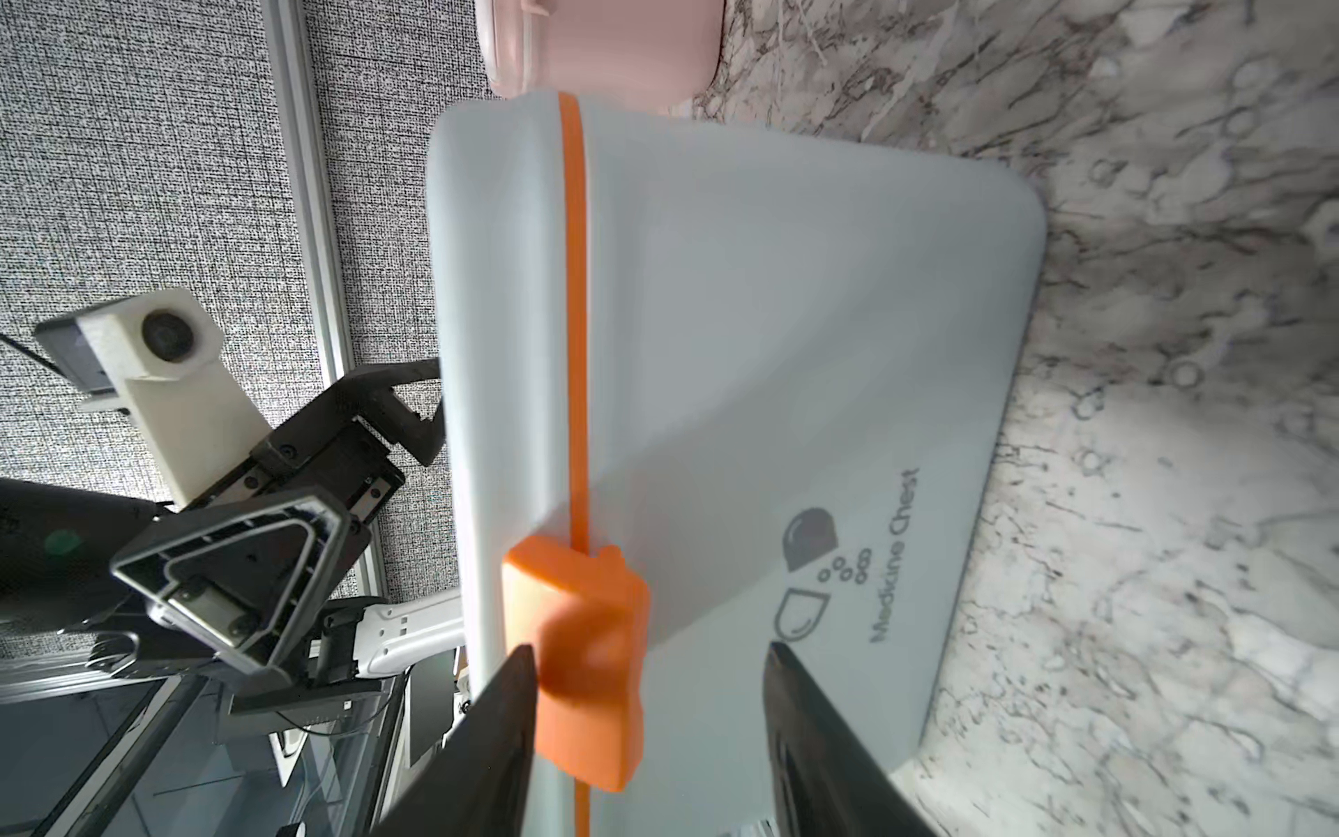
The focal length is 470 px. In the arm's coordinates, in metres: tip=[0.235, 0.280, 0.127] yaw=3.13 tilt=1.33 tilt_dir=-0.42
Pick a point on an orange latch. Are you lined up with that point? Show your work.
Orange latch: pixel (580, 623)
Going straight down, the gripper lands at: (655, 673)
Error right in the picture ≈ 0.003 m
Error up in the picture ≈ 0.013 m
Picture right, in the arm's axes = (cos(yaw), sin(yaw)) = (cos(3.13), sin(3.13)) = (-1.000, 0.012)
Picture up, in the arm's axes = (-sin(yaw), cos(yaw)) = (-0.012, -1.000)
Move = error right × picture right + error up × picture up = 0.003 × (-1.000, 0.012) + 0.013 × (-0.012, -1.000) = (-0.003, -0.013) m
New position = tip + move = (0.235, 0.280) + (-0.003, -0.013) = (0.232, 0.267) m
Distance to move = √((-0.003)² + (-0.013)²) = 0.013 m
Lined up (within 0.02 m)? 0.013 < 0.02, so yes
